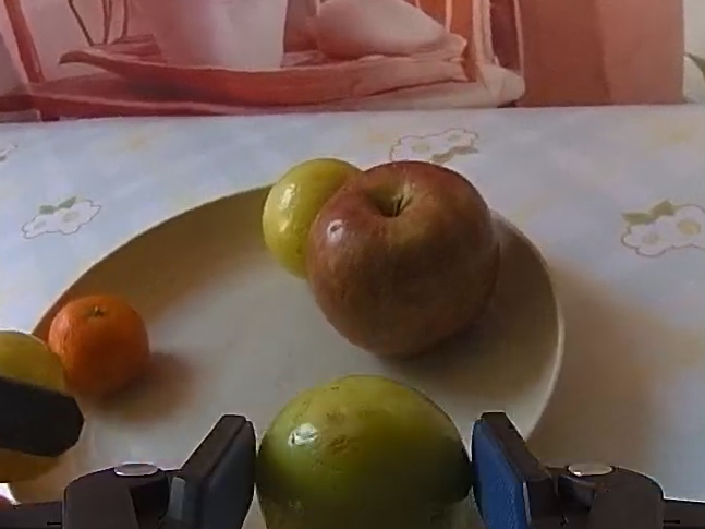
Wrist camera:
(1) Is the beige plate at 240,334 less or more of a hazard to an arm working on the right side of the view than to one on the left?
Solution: less
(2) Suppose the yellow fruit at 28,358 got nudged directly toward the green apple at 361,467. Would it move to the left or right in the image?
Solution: right
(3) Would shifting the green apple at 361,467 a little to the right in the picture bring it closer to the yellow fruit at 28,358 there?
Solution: no
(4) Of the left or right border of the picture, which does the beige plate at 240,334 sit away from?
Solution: right
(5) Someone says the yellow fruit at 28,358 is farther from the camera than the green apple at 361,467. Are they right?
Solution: yes
